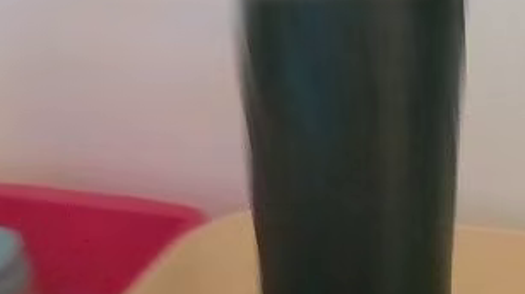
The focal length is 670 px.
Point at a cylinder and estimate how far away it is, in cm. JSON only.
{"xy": [353, 2], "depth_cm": 11.6}
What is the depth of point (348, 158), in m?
0.13
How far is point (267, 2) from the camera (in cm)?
11.8
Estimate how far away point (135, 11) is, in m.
0.37
